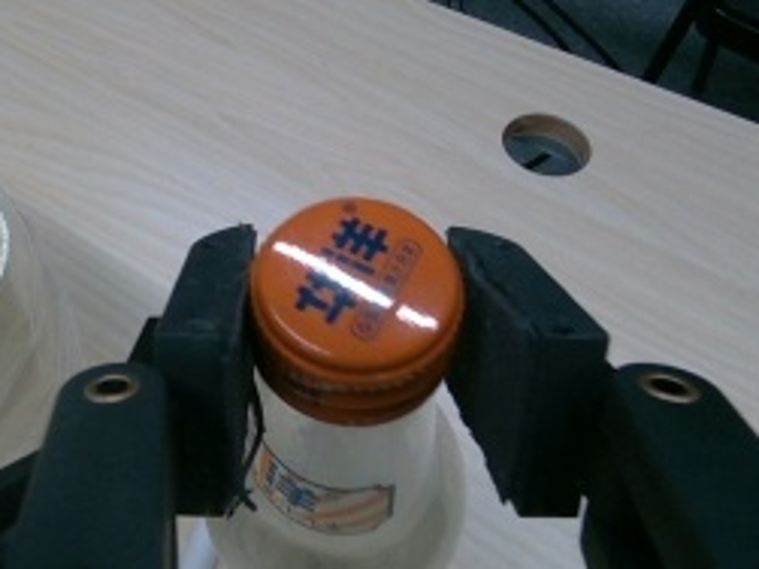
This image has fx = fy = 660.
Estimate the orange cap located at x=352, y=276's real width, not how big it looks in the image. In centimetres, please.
2.6 centimetres
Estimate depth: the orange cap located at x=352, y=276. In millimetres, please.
85 millimetres
